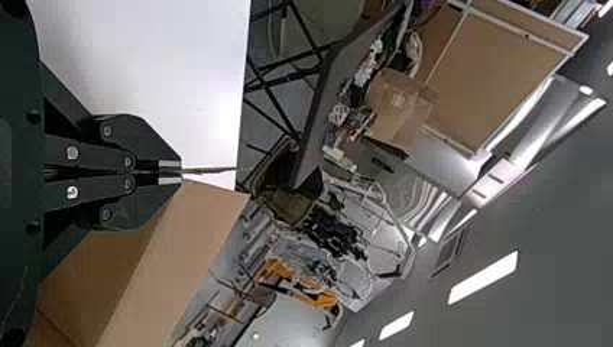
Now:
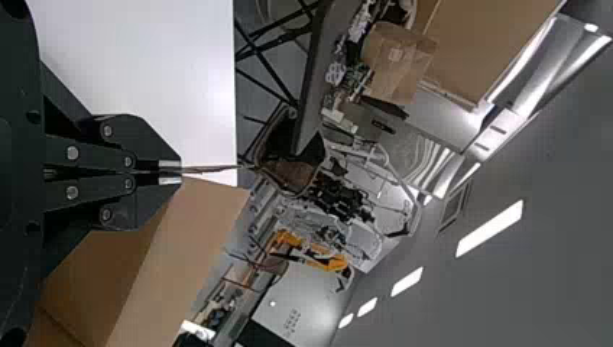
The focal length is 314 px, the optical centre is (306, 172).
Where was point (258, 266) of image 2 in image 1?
[244, 296]
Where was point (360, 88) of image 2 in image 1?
[362, 129]
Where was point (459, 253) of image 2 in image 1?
[451, 300]
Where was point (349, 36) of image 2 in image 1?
[354, 81]
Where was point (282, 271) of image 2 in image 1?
[269, 303]
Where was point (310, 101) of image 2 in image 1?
[313, 135]
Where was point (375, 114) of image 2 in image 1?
[375, 153]
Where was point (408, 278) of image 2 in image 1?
[398, 322]
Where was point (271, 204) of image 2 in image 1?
[264, 233]
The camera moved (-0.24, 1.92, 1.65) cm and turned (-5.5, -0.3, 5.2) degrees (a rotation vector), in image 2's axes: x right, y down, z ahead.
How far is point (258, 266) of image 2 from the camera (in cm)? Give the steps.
In image 1: (244, 296)
Lens distortion: small
Without the rotation = (244, 296) rotated by (5.5, 0.3, -5.2) degrees = (257, 267)
Disparity in x = 257 - 258 = -1 px, too small to triangulate
Depth by eye ~ 445.5 cm
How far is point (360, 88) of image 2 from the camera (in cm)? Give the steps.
In image 1: (362, 129)
Lens distortion: small
Without the rotation = (362, 129) rotated by (5.5, 0.3, -5.2) degrees = (359, 93)
Disparity in y = 93 - 88 = 5 px, too small to triangulate
Depth by eye ~ 152.8 cm
